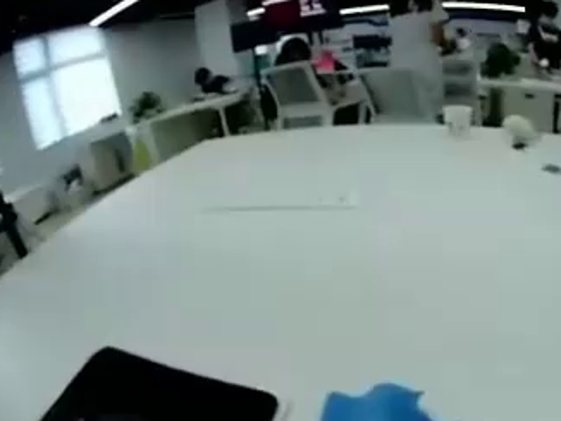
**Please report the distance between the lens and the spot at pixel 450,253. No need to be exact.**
15 in

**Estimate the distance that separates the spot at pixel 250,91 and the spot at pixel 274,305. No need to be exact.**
178 in

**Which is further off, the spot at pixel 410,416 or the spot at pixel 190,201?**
The spot at pixel 190,201

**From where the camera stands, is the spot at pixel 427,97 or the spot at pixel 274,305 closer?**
The spot at pixel 274,305

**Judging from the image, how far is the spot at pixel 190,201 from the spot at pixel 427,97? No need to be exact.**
63 in

